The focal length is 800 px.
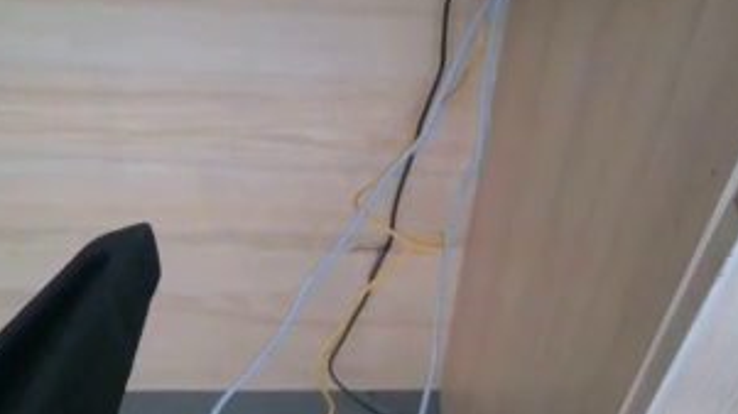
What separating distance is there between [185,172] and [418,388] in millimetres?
482

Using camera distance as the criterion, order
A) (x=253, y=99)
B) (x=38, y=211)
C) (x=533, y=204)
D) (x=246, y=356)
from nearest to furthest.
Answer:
(x=533, y=204)
(x=253, y=99)
(x=38, y=211)
(x=246, y=356)

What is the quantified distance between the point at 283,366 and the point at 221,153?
0.380m

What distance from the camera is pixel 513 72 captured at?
0.744m

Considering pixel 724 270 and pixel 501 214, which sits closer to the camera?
pixel 724 270

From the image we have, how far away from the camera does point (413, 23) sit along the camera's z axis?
801 mm

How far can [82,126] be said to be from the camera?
2.917 ft

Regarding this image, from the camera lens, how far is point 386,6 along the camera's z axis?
31.13 inches

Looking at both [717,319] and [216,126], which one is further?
[216,126]

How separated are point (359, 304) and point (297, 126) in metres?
0.292

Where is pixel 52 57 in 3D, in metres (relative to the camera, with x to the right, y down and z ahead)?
(-0.312, -0.146, 0.837)

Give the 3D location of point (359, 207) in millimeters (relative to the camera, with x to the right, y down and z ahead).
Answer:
(-10, 3, 953)

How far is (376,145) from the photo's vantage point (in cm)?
89.9

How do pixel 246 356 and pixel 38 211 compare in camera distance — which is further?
pixel 246 356

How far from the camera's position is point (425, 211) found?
0.950m

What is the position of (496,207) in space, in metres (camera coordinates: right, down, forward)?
(0.128, 0.002, 0.801)

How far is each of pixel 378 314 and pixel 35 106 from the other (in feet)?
1.579

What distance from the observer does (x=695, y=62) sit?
0.381 meters

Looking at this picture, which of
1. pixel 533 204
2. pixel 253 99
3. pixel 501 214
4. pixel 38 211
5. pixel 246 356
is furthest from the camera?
pixel 246 356

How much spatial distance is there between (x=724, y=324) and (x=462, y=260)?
0.616 metres

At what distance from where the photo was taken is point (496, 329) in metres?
0.781

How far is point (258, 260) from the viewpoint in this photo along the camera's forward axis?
101.7 cm

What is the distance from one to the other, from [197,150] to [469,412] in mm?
427
